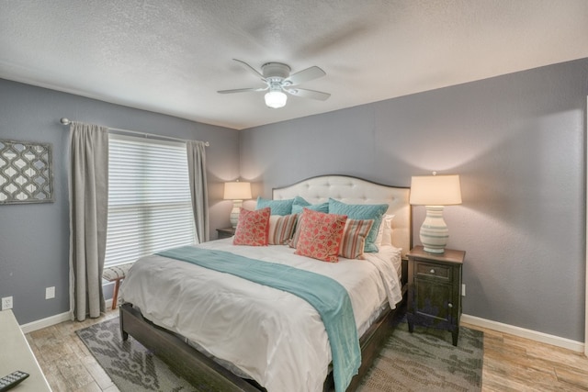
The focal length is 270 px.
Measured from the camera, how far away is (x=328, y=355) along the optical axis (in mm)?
1489

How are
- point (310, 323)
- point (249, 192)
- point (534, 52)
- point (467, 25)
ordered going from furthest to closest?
point (249, 192) → point (534, 52) → point (467, 25) → point (310, 323)

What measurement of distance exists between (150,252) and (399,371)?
10.7 ft

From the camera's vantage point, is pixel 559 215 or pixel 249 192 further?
pixel 249 192

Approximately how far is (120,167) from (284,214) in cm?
214

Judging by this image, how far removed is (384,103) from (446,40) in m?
1.30

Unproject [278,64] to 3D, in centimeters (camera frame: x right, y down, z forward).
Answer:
(-13, -110, 225)

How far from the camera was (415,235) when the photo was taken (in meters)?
3.06

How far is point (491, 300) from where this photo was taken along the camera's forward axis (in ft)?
8.71

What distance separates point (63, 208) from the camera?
2.90m

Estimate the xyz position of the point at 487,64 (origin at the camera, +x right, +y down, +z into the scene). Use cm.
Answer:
(169, -115, 235)

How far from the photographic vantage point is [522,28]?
5.98 feet

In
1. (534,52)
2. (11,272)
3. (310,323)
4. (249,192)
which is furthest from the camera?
(249,192)

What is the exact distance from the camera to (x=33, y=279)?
2.73 metres

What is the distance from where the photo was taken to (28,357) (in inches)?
47.3

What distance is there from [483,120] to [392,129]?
2.91ft

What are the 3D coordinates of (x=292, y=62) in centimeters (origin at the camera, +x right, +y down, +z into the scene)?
(-1, -112, 226)

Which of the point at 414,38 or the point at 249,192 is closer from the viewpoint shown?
the point at 414,38

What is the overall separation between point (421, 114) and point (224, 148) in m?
3.06

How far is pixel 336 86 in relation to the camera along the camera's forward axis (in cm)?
284

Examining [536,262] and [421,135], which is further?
[421,135]

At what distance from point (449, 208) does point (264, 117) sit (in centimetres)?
274

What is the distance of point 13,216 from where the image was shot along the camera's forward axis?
2611 mm
